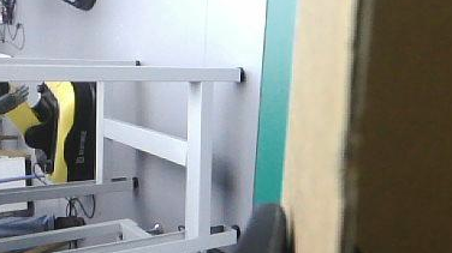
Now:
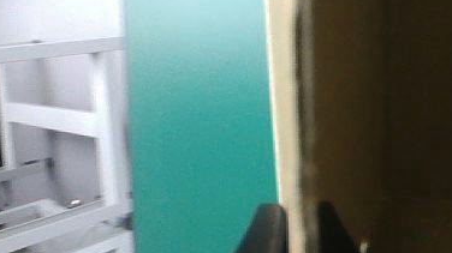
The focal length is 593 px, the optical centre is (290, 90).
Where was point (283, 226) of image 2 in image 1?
on the gripper
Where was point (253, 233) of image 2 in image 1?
on the gripper
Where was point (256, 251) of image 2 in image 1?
on the gripper
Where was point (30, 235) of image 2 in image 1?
out of view
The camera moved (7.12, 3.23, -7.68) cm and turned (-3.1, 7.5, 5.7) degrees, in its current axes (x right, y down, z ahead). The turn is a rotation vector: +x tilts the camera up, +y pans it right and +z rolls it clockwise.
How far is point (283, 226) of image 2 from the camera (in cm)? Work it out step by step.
In image 1: it moves with the camera, so can't triangulate
Estimated depth ~ 10.4 cm
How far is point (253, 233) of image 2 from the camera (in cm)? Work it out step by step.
In image 1: it moves with the camera, so can't triangulate
Estimated depth ~ 10.2 cm
